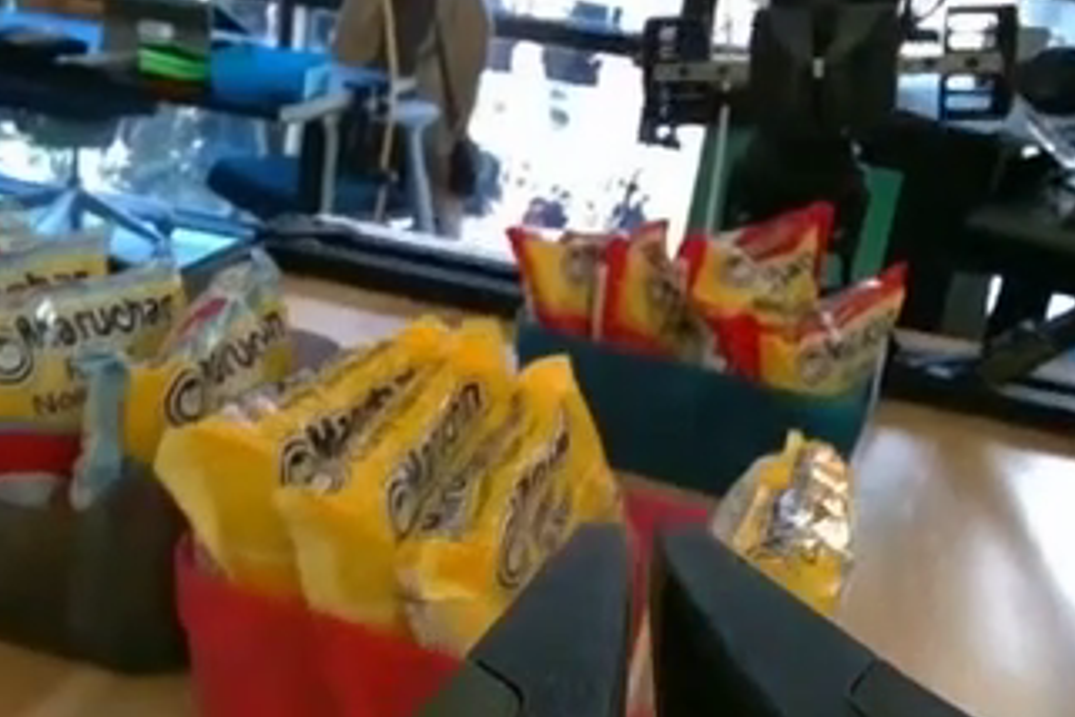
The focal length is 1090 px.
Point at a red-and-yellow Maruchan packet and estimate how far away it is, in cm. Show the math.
Position in the image: (812, 356)
Endpoints: (814, 311), (840, 394)
Size in the image = √((840 − 814)² + (394 − 311)²) = 87 px
Actual size ≈ 4.2 cm
Depth = focal length × actual size ÷ size in the image = 1090 × 4.2 ÷ 87 = 52.6 cm
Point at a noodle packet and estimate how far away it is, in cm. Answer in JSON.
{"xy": [353, 517], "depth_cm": 29.5}
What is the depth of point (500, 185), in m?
3.330
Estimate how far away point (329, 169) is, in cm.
246.2
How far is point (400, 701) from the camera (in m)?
0.307
